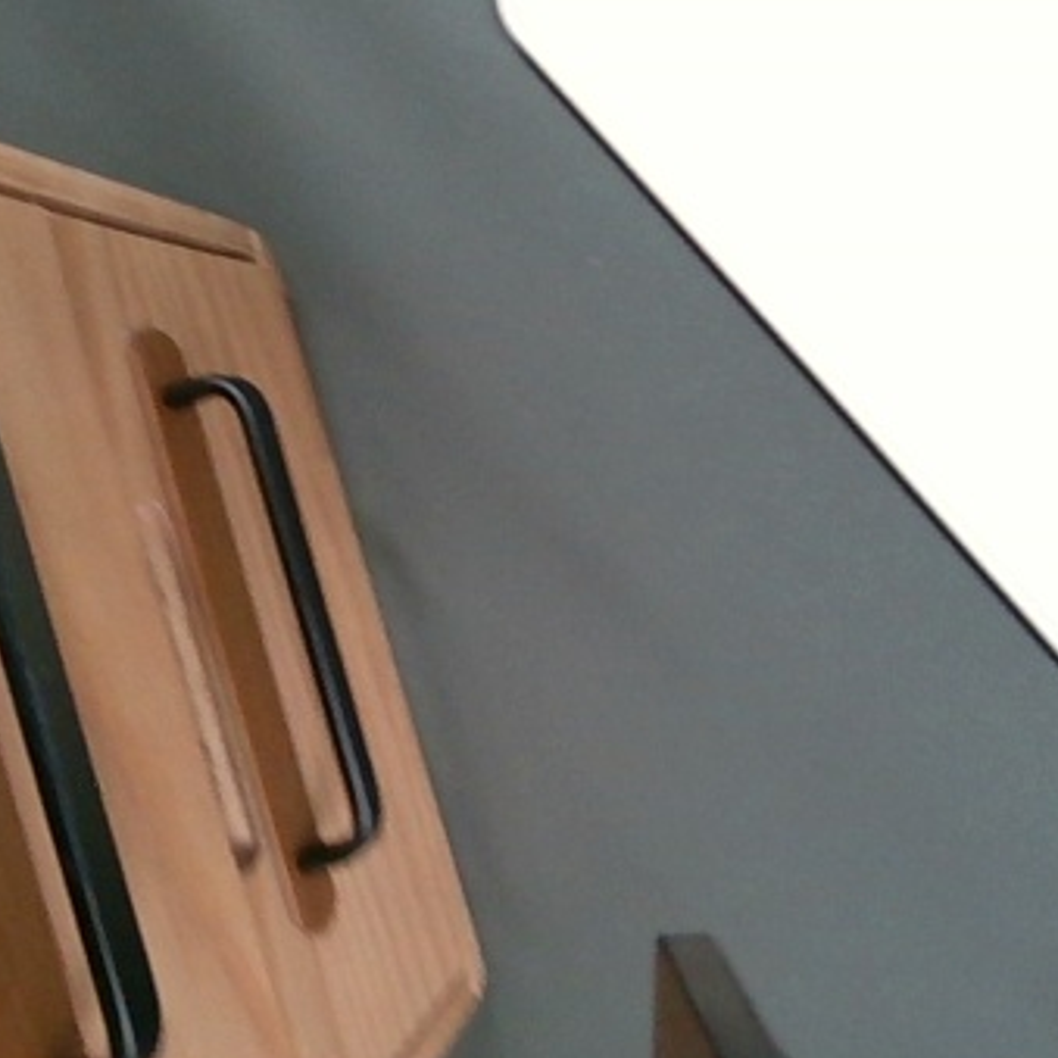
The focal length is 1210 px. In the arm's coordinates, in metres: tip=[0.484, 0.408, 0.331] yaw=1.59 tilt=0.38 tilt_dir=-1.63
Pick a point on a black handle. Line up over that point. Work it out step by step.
Black handle: pixel (14, 591)
Going straight down, the gripper lands at: (670, 591)
Gap right in the picture ≈ -0.103 m
Gap up in the picture ≈ 0.033 m
Picture right, in the arm's axes = (cos(yaw), sin(yaw)) = (cos(1.59), sin(1.59)) = (-0.019, 1.000)
Picture up, in the arm's axes = (-sin(yaw), cos(yaw)) = (-1.000, -0.019)
Move = gap right × picture right + gap up × picture up = -0.103 × (-0.019, 1.000) + 0.033 × (-1.000, -0.019) = (-0.031, -0.104) m
Target = tip + move = (0.484, 0.408) + (-0.031, -0.104) = (0.453, 0.304) m
Distance to move = √((-0.031)² + (-0.104)²) = 0.109 m
Lined up already (within 0.02 m)? 0.109 ≥ 0.02, so no
